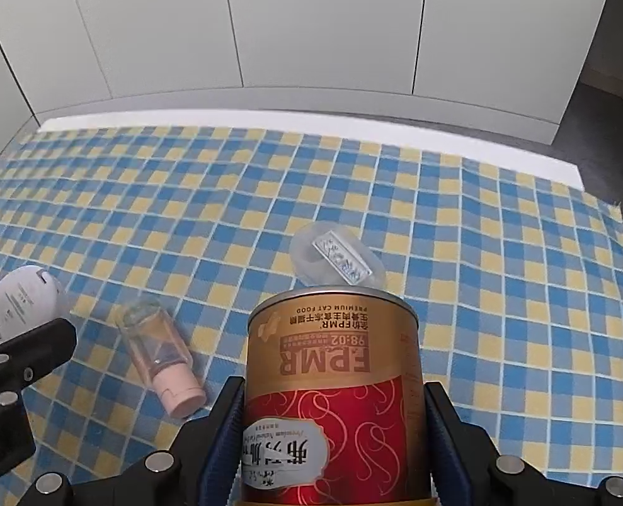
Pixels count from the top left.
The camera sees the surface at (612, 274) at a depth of 20 cm.
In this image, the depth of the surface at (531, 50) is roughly 76 cm.
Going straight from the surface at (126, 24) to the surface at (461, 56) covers 90 cm.
